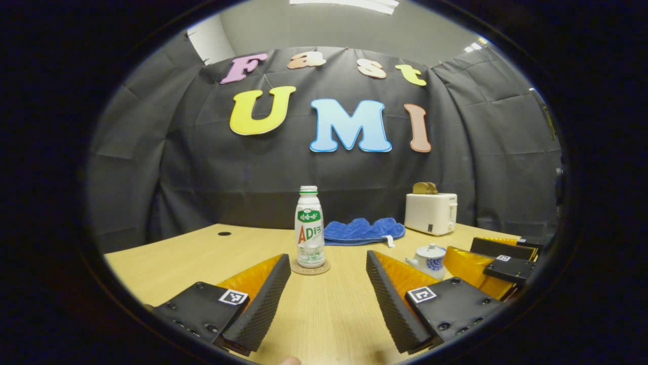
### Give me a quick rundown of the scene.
A light wood table in front of a black cloth backdrop holds a white bottle on a round coaster, a crumpled blue cloth, a white toaster and a small blue-and-white pot. Big colourful letters on the backdrop spell "Fast UMI". Black and orange gripper fingers reach in from the bottom, with another similar gripper part at the right.

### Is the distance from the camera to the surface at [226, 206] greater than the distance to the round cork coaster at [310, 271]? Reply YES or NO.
YES

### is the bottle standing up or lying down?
Standing upright.

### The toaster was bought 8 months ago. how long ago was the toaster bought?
8 months ago.

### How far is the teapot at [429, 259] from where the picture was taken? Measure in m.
The estimated depth of the teapot at [429, 259] from the camera is 0.190 m.

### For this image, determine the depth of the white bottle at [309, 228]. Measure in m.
The range from the camera to the white bottle at [309, 228] is 0.305 m.

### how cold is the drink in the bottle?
Can't tell from a photo.

